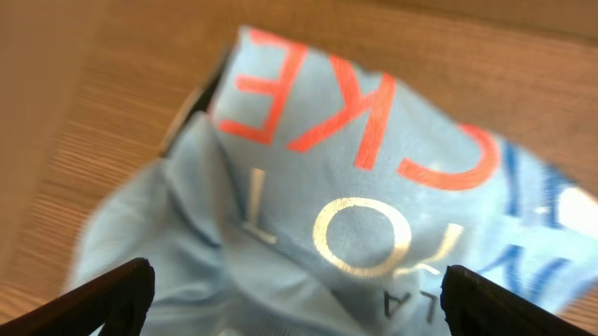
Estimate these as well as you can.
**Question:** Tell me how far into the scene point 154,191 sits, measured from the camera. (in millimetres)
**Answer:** 149 millimetres.

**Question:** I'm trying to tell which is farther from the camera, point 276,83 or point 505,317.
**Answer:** Point 276,83.

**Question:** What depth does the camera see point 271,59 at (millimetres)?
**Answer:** 143 millimetres.

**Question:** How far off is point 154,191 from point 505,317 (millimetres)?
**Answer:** 145 millimetres.

